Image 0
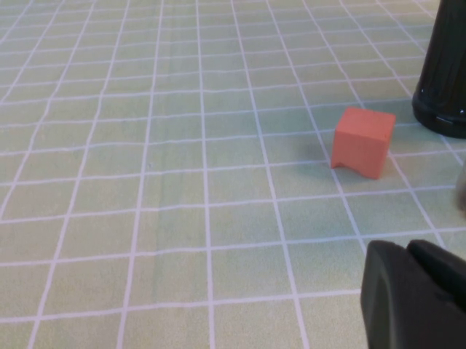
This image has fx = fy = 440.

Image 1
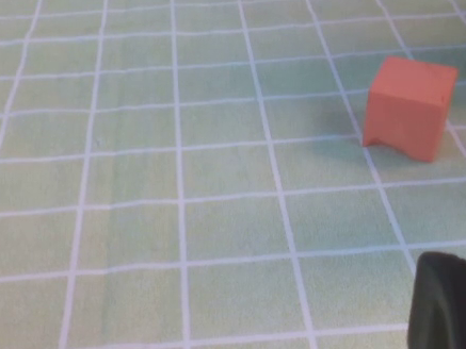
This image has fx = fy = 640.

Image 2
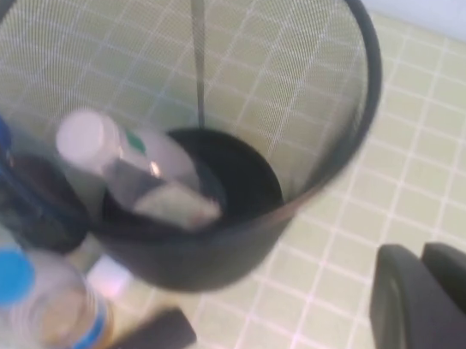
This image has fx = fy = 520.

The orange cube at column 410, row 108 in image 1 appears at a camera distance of 307 mm.
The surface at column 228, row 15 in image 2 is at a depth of 583 mm.
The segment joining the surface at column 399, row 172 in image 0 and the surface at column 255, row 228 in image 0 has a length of 119 mm.
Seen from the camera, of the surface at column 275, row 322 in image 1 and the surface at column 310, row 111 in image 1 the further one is the surface at column 310, row 111 in image 1.
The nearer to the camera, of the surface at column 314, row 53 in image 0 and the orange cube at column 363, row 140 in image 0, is the orange cube at column 363, row 140 in image 0.
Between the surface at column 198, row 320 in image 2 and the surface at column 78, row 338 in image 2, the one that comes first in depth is the surface at column 78, row 338 in image 2.
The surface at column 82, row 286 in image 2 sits 411 mm from the camera.
